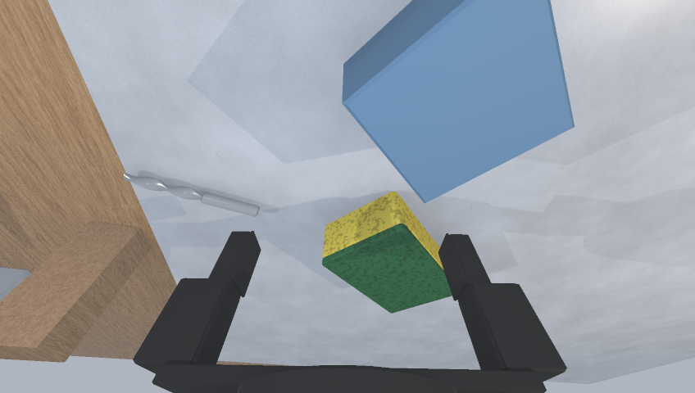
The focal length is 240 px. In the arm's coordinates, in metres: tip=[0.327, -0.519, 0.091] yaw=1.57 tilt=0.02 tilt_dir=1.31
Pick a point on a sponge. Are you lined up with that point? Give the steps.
Sponge: at (386, 255)
Spot straight below the gripper: (348, 186)
Error right in the image ≈ 0.027 m
Error up in the image ≈ -0.031 m
Image right, in the arm's axes = (cos(yaw), sin(yaw)) = (cos(1.57), sin(1.57)) = (0.001, 1.000)
Image up, in the arm's axes = (-sin(yaw), cos(yaw)) = (-1.000, 0.001)
Move = error right × image right + error up × image up = 0.027 × (0.001, 1.000) + (-0.031) × (-1.000, 0.001) = (0.031, 0.027) m
Target = tip + move = (0.327, -0.519) + (0.031, 0.027) = (0.358, -0.492) m
Distance to move = √(0.031² + 0.027²) = 0.041 m
Lined up (within 0.02 m)? 0.041 ≥ 0.02, so no
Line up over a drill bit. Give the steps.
Drill bit: at (195, 195)
Spot straight below the gripper: (348, 186)
Error right in the image ≈ -0.115 m
Error up in the image ≈ -0.002 m
Image right, in the arm's axes = (cos(yaw), sin(yaw)) = (cos(1.57), sin(1.57)) = (0.001, 1.000)
Image up, in the arm's axes = (-sin(yaw), cos(yaw)) = (-1.000, 0.001)
Move = error right × image right + error up × image up = -0.115 × (0.001, 1.000) + (-0.002) × (-1.000, 0.001) = (0.002, -0.115) m
Target = tip + move = (0.327, -0.519) + (0.002, -0.115) = (0.329, -0.634) m
Distance to move = √(0.002² + (-0.115)²) = 0.115 m
Lined up to begin with (within 0.02 m)? 0.115 ≥ 0.02, so no
